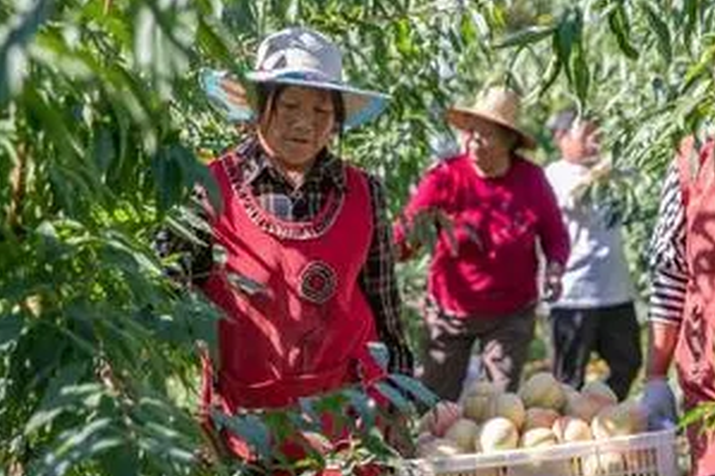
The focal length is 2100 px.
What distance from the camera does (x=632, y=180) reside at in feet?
25.1

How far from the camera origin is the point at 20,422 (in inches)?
126

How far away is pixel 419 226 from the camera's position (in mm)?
6458

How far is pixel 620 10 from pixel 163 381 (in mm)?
934

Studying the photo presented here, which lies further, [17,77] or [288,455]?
[288,455]

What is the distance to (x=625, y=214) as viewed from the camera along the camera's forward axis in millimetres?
7785

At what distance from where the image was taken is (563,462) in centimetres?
450

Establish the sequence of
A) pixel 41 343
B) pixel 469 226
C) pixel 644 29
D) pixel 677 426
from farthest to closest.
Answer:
1. pixel 469 226
2. pixel 644 29
3. pixel 677 426
4. pixel 41 343

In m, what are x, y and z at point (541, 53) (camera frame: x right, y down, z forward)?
(0.59, -0.59, 6.76)

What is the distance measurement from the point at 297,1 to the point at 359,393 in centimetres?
193

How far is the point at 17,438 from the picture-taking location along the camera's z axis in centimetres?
315

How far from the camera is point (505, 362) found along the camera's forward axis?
780 cm

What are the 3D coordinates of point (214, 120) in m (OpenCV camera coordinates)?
(-0.34, -0.28, 5.09)

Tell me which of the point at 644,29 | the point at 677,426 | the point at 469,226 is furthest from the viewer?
the point at 469,226

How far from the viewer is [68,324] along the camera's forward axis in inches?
116

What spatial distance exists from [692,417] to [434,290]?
3661mm

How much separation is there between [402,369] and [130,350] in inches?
75.3

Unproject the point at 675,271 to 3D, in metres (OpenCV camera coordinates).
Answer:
(0.73, 0.08, 4.83)

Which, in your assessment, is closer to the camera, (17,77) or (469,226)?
(17,77)

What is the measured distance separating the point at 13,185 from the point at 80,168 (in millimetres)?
225

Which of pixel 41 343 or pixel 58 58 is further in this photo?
pixel 41 343

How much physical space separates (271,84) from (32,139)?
184 centimetres

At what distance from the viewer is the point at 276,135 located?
4.66 metres
